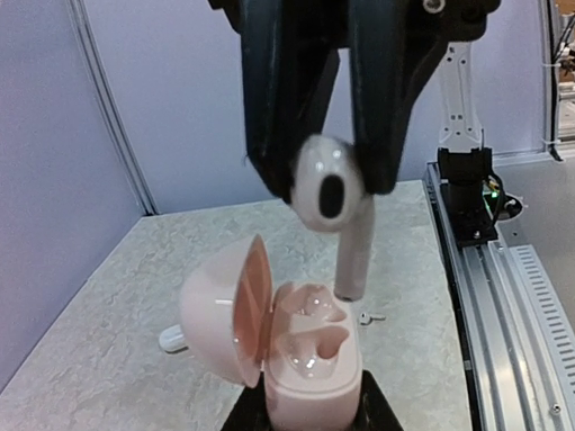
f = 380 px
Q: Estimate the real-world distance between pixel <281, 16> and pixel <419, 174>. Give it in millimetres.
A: 831
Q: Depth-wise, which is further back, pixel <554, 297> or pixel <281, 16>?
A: pixel <554, 297>
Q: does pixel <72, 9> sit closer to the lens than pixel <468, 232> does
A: no
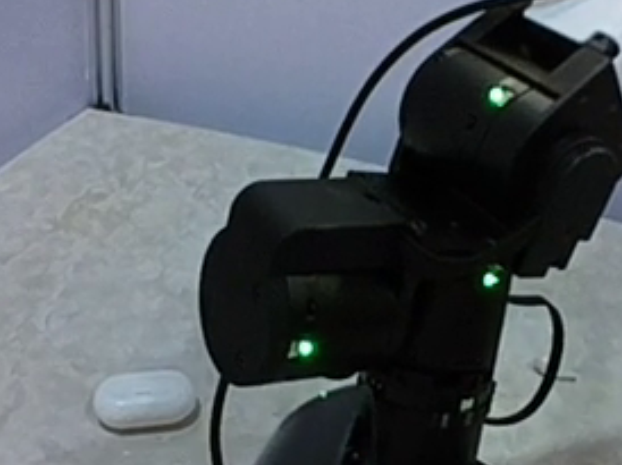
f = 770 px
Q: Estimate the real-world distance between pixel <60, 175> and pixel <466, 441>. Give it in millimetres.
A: 575
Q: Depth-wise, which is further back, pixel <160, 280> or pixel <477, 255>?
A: pixel <160, 280>
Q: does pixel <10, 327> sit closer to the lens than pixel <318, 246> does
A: no
